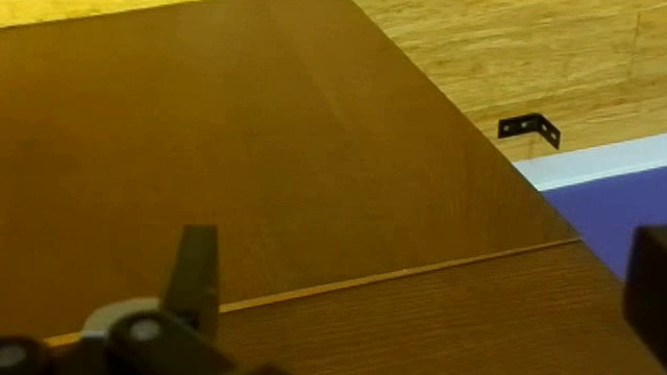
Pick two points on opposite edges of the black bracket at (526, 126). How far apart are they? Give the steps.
Actual span ≈ 12.9 cm
Opposite edges: (498, 122), (561, 133)
Apparent span = sqrt((561 - 498)^2 + (133 - 122)^2) = 64 px
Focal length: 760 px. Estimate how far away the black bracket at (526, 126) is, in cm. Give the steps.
Distance = focal length * actual span / apparent span = 760 * 12.9 / 64 = 153.2 cm
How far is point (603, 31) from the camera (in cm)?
141.2
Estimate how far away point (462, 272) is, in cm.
54.6
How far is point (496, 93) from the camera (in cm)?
143.0
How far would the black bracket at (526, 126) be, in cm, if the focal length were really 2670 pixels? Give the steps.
Distance = focal length * actual span / apparent span = 2670 * 12.9 / 64 = 538.2 cm
